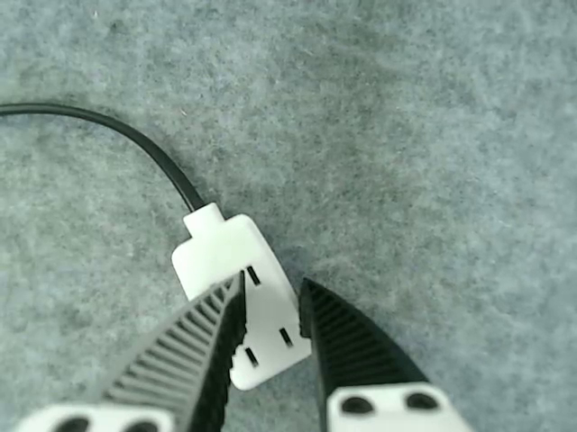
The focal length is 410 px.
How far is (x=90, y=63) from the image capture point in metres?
0.131

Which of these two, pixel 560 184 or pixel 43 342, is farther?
pixel 560 184

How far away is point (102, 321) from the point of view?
13.4 centimetres

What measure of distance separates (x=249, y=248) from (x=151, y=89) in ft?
0.201

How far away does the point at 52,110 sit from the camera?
0.128 metres

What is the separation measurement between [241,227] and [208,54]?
59mm

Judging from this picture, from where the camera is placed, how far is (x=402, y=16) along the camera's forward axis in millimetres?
148

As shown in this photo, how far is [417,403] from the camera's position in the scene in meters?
0.075

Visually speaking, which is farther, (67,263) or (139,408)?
(67,263)

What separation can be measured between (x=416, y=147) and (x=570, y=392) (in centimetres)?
11.9

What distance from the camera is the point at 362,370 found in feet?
0.275

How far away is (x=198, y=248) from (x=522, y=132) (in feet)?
0.422

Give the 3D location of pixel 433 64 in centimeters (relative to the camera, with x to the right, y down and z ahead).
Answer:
(5.3, -5.6, 15.0)

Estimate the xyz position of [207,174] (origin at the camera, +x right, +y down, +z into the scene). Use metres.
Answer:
(-0.027, -0.014, 0.138)

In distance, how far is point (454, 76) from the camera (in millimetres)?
152

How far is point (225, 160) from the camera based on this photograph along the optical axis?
0.139m

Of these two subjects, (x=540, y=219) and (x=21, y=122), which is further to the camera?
(x=540, y=219)

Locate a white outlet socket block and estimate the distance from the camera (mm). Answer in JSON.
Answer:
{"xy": [226, 247], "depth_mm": 130}
